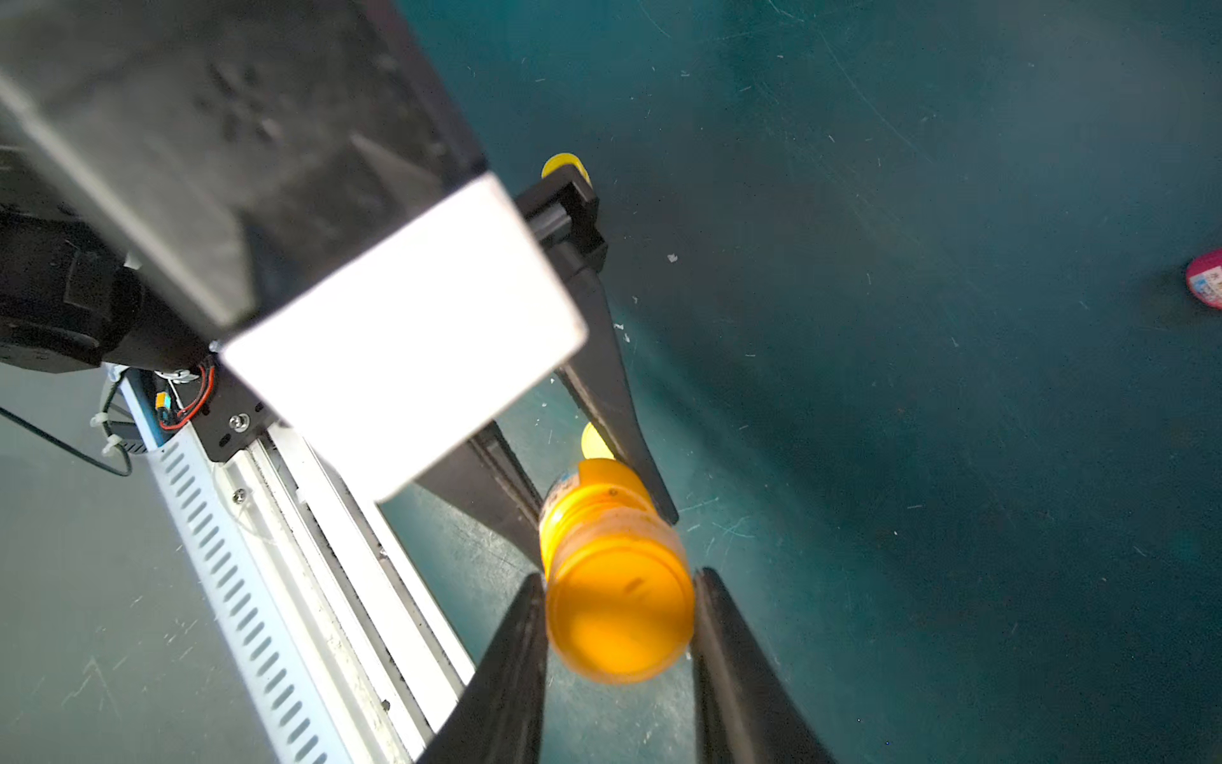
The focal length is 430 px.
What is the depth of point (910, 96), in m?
0.31
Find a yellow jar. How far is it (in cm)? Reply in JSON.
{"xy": [621, 598], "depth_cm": 8.7}
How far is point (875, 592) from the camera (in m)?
0.24
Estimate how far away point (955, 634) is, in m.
0.23
